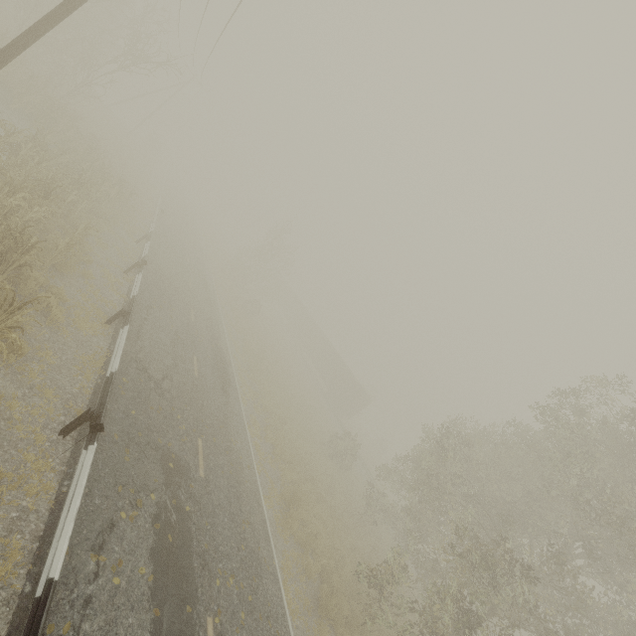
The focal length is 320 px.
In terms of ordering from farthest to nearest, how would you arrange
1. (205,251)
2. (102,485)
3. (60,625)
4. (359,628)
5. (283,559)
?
1. (205,251)
2. (359,628)
3. (283,559)
4. (102,485)
5. (60,625)

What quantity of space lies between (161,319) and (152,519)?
9.37m

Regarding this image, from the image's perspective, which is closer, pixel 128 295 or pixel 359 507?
pixel 128 295

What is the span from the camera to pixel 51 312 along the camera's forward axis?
917 cm

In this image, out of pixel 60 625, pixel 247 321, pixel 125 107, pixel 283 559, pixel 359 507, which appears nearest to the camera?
pixel 60 625

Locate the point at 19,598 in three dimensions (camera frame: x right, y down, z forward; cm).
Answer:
(-444, 417, 473)

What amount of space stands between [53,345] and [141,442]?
3.50 metres

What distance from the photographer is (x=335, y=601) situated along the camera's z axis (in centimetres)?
1105

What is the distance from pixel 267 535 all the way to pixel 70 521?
7.68 metres

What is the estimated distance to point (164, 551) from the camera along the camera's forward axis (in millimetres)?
7086

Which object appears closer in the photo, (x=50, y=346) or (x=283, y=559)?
(x=50, y=346)

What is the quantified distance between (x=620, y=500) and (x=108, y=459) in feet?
51.4

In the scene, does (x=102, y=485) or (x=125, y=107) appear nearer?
(x=102, y=485)

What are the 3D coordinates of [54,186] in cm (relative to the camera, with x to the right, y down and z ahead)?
(-988, -493, 1191)

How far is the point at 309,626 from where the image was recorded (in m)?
10.2

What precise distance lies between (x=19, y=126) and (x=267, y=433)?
20369 mm

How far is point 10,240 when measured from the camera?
7887 mm

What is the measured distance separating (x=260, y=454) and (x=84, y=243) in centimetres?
1178

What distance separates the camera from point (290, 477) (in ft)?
50.8

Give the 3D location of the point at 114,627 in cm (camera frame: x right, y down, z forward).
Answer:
(-343, 523, 538)
